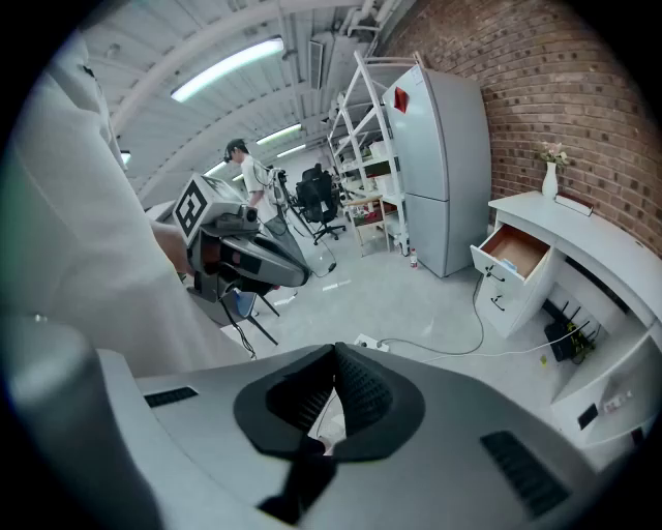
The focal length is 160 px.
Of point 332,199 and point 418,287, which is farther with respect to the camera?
point 332,199

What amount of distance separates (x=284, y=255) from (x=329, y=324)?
4.384 ft

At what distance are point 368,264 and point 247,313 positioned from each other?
1509mm

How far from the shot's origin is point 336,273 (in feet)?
6.83

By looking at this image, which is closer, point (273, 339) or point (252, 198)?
point (273, 339)

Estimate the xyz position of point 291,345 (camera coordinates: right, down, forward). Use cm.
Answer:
(-37.8, 76.6, 134.7)

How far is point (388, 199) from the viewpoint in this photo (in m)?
1.77

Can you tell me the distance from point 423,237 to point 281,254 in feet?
5.22

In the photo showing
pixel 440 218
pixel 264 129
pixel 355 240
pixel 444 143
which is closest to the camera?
pixel 444 143

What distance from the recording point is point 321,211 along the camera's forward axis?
9.223 feet

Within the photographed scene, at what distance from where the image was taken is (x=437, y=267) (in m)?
1.37

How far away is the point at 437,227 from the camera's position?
1.18 m

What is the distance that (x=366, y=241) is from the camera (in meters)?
2.55

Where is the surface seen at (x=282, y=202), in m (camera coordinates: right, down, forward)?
(-0.593, -0.743, 1.798)

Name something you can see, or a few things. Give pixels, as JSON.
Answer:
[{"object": "drawer", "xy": [514, 252]}]

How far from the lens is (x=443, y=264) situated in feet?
4.15

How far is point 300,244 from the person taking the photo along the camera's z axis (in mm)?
3386

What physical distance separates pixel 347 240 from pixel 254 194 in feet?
5.66
